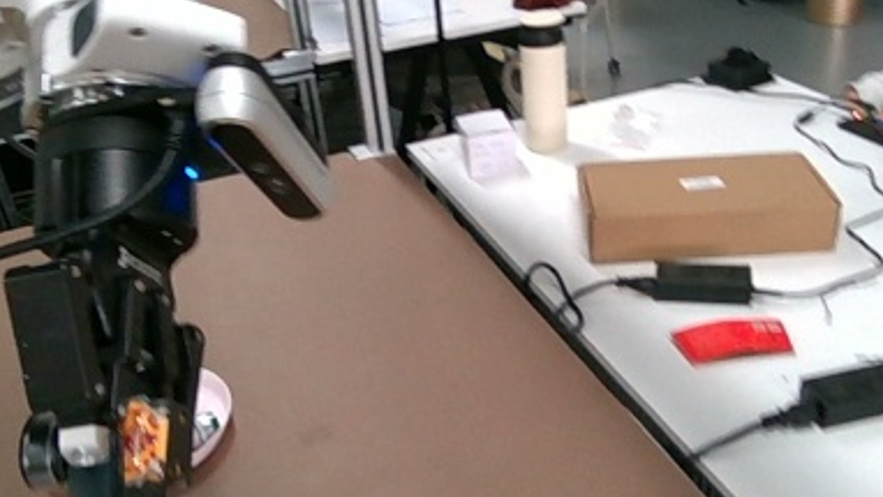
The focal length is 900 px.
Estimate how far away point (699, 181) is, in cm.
114.2
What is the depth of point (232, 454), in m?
0.860
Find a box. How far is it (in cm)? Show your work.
Location: (680, 209)
Edge pixels: (585, 214), (837, 199)
Size in the image = √((837 - 585)² + (214 - 199)²) = 252 px
Real size ≈ 29.9 cm
Distance from the camera = focal length · real size / size in the image = 900 · 29.9 / 252 = 106.8 cm
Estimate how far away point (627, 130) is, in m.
1.478
